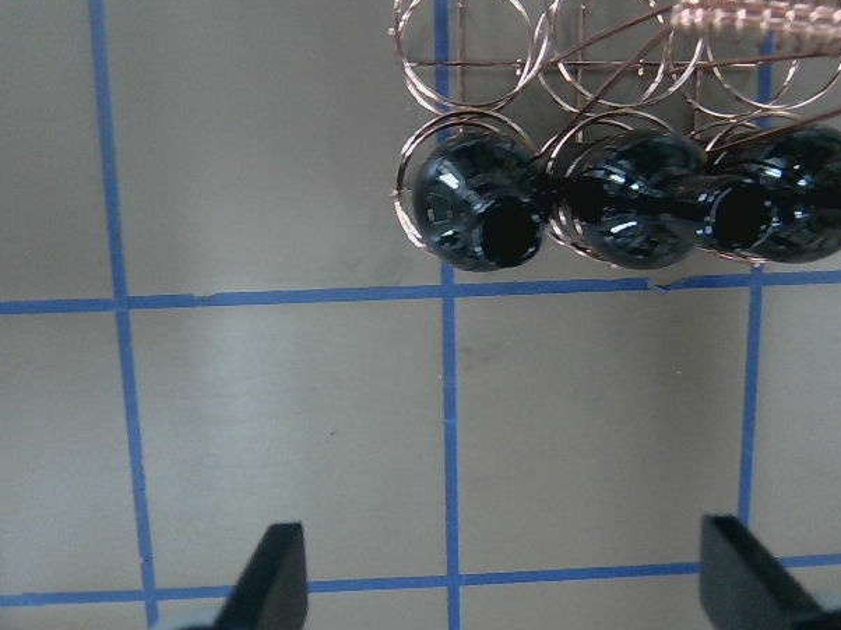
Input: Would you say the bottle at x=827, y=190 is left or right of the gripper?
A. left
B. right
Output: B.
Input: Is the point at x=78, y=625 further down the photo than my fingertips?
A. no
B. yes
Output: B.
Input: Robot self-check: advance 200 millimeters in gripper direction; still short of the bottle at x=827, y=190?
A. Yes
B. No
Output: B.
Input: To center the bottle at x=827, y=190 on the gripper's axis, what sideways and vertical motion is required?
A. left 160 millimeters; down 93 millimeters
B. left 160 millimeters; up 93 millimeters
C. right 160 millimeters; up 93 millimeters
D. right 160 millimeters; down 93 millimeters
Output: C.
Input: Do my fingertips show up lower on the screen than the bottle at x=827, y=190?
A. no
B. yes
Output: B.
